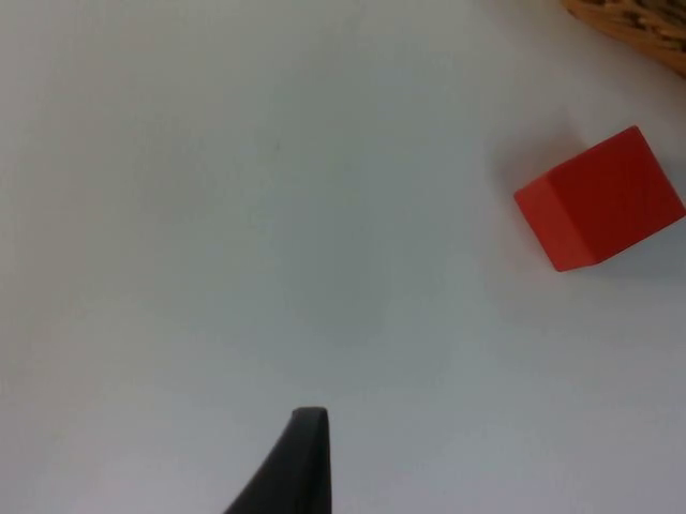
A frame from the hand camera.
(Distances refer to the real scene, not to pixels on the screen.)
[INFO] the spot at pixel [461, 261]–the spot at pixel [143, 354] distance: 16.9 cm
[INFO] the spot at pixel [636, 305] / the spot at pixel [294, 479] distance: 29.9 cm
[INFO] depth reading for the spot at pixel [294, 479]: 9.0 cm
[INFO] the spot at pixel [360, 114] depth estimate: 34.9 cm
[INFO] the spot at pixel [576, 212] camera distance: 29.9 cm
[INFO] depth of the spot at pixel [479, 346]: 33.8 cm
